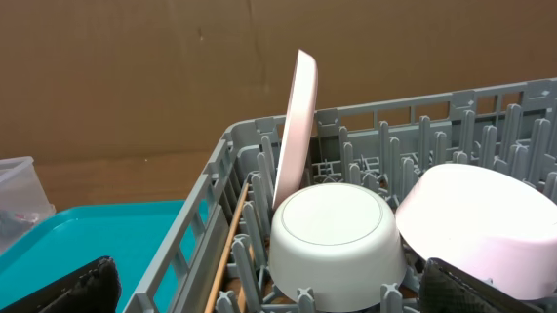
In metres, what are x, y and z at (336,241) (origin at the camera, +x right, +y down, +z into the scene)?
(0.041, 0.061, 0.229)

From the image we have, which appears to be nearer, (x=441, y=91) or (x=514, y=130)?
(x=514, y=130)

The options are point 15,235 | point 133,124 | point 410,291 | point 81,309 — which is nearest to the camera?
point 81,309

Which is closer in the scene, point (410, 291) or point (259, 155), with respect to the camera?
point (410, 291)

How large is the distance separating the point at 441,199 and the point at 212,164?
9.53 inches

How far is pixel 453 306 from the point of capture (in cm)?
8.1

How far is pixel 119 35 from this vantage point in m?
0.598

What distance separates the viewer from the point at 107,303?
8.8 cm

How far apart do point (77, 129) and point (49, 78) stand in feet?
0.396

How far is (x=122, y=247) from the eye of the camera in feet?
1.370

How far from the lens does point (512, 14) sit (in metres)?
0.491

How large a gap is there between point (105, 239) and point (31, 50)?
482 millimetres

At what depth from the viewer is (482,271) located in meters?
0.212

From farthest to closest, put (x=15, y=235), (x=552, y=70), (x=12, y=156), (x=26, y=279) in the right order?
(x=12, y=156) → (x=552, y=70) → (x=15, y=235) → (x=26, y=279)

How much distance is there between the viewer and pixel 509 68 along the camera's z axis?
524mm

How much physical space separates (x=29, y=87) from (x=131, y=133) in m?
0.251

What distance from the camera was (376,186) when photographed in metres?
0.408

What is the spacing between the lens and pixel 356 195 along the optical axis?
271 millimetres

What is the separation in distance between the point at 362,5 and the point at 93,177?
24.21 inches

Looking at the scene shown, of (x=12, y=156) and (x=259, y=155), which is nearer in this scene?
(x=259, y=155)

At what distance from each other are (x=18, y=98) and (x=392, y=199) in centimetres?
82.5

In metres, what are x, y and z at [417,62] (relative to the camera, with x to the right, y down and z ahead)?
(0.233, -0.158, 0.540)

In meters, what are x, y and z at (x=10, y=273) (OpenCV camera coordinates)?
(-0.359, 0.157, 0.406)
